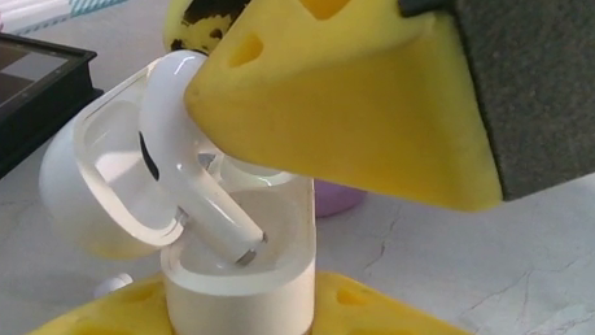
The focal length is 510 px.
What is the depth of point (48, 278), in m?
0.301
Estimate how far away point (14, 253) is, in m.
0.317
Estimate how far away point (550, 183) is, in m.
0.060
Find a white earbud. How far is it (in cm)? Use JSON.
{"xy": [170, 136], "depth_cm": 7.0}
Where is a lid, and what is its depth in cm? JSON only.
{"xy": [104, 201], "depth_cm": 5.9}
